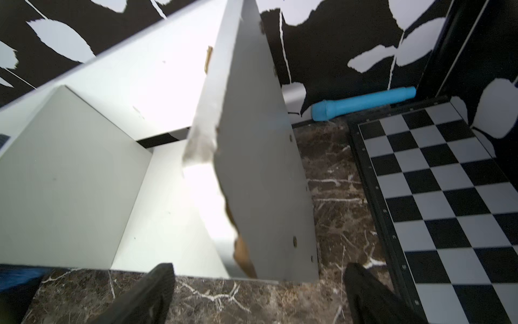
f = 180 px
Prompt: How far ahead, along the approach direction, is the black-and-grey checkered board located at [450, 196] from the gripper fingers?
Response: 0.173 metres

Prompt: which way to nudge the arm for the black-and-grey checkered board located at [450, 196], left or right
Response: right

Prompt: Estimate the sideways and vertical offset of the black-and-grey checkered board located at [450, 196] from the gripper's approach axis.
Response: 0.295 metres to the right; 0.076 metres down

